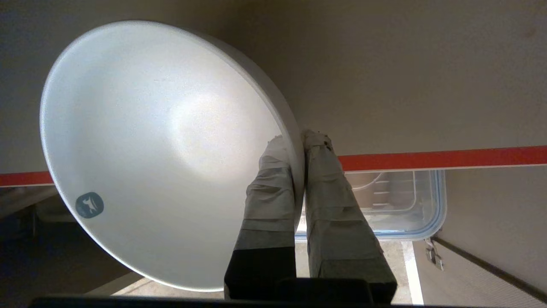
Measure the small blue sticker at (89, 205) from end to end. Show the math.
Actual size: about 1.2 cm
Edges: (85, 194), (94, 217)
Size in the image = sqrt((94 - 85)^2 + (217 - 194)^2) = 25 px
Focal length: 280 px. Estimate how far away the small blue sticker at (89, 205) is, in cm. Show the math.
Depth = focal length * actual size / size in the image = 280 * 1.2 / 25 = 13.4 cm
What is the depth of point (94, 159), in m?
0.141
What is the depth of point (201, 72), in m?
0.140
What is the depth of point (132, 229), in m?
0.145
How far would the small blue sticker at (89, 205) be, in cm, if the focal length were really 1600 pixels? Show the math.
Depth = focal length * actual size / size in the image = 1600 * 1.2 / 25 = 76.8 cm
